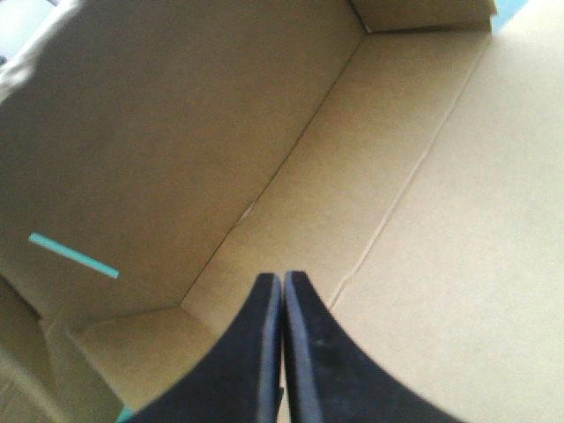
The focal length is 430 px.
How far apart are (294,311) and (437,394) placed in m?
0.21

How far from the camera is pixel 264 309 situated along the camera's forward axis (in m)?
0.09

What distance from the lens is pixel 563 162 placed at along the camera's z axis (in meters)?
0.28

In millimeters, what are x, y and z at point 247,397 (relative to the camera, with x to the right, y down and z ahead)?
(-5, 30, 64)

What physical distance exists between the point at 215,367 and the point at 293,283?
0.04 meters

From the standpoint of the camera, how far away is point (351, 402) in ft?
0.20

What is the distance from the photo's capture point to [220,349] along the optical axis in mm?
79

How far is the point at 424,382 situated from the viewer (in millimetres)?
269

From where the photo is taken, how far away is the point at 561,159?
277 millimetres

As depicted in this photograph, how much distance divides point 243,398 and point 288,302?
3.5cm

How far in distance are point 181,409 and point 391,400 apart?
0.03 m

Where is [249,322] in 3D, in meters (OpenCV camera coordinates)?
(-0.006, 0.027, 0.089)

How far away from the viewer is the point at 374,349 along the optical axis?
288mm

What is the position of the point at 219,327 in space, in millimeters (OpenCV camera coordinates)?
(-46, 109, 344)

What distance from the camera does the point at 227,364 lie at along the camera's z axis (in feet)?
0.24

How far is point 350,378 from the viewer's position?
6.9cm
